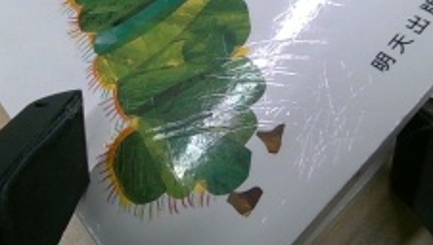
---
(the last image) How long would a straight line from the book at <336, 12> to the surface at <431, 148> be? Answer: Roughly 3.3cm
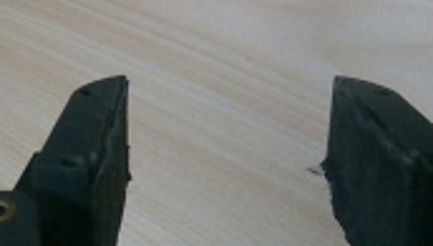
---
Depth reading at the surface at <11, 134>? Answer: Roughly 24.5cm
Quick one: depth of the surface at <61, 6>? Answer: Roughly 26.1cm
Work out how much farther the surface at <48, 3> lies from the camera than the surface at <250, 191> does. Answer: Roughly 6.6cm
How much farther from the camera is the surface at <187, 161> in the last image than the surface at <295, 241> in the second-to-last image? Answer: 13.1cm
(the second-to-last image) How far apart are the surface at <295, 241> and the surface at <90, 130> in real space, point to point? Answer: Roughly 5.2cm
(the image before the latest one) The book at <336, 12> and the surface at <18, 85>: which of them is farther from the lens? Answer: The surface at <18, 85>
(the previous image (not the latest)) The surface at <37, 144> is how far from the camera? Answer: Roughly 6.9cm
